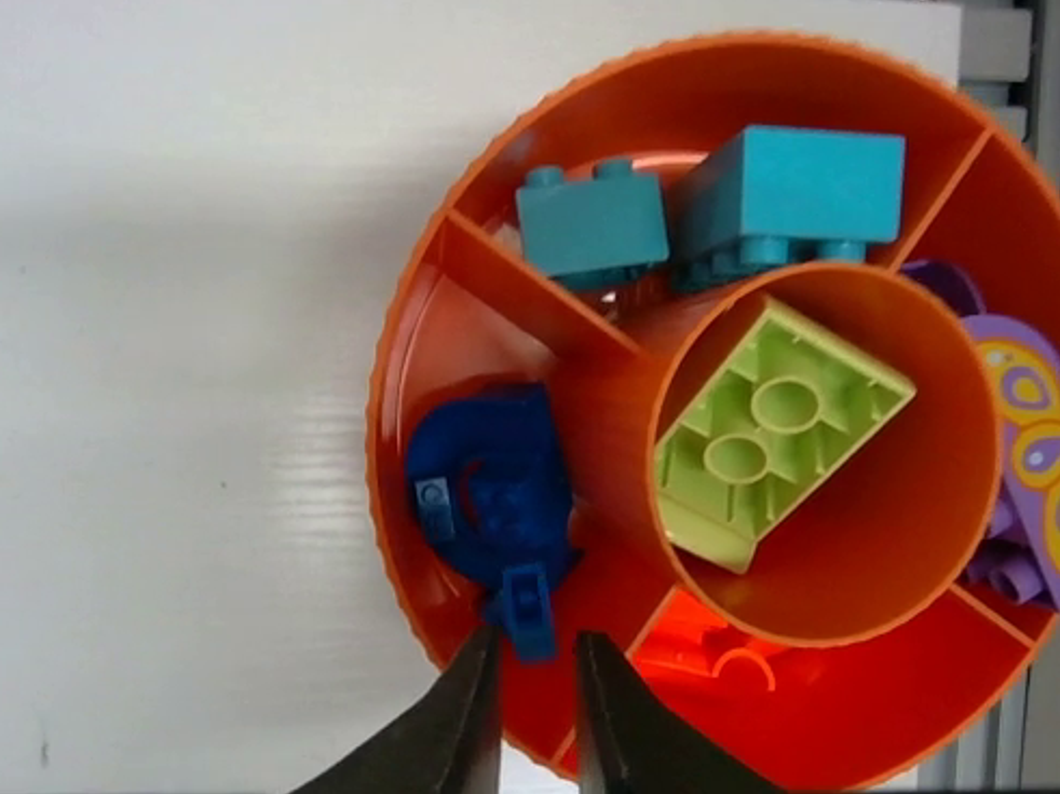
If the green lego seen at (793, 402) tows the blue lego seen at (592, 234) behind it, which way is the pair heading in the image, right or left?

right

If the image were flipped only top to bottom, which side of the green lego seen at (793, 402) would the blue lego seen at (592, 234) be on, left or right?

left

